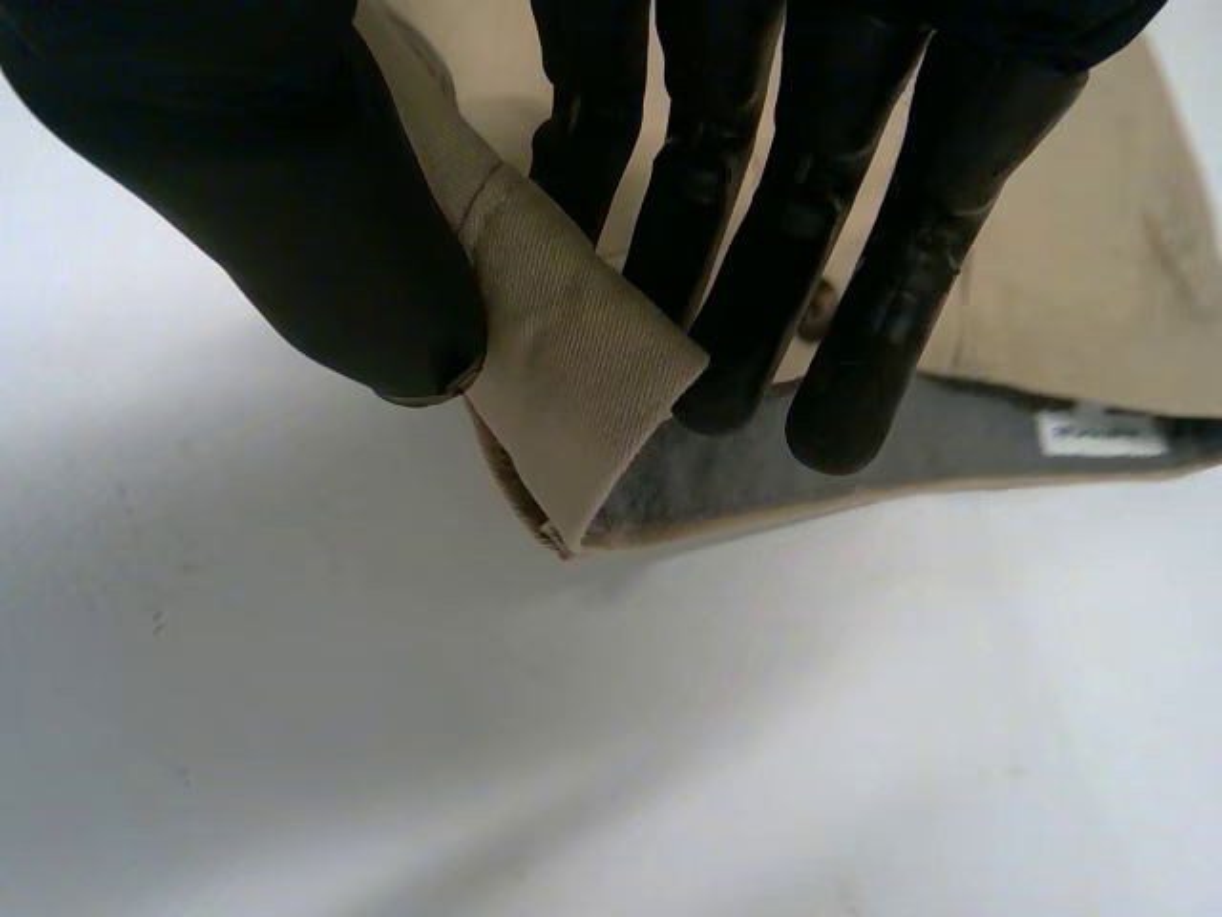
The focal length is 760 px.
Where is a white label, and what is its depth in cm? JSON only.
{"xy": [1098, 434], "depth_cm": 29.2}
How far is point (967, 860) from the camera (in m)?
0.22
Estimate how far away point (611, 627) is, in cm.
20.1
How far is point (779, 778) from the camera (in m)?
0.21
